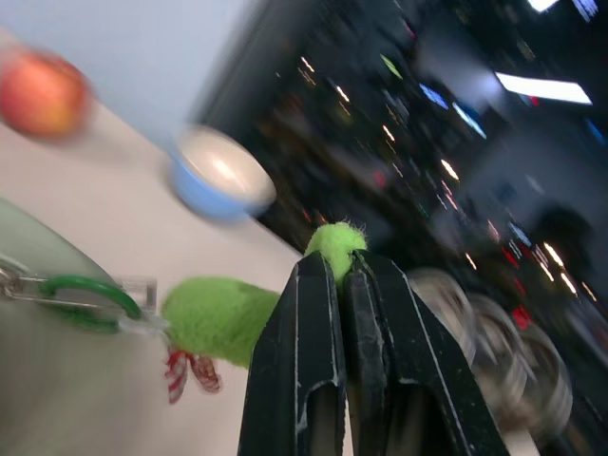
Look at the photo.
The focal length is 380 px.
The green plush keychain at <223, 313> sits 10cm from the camera.
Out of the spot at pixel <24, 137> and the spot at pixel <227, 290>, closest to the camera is the spot at pixel <227, 290>.
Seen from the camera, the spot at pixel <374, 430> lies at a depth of 6cm.
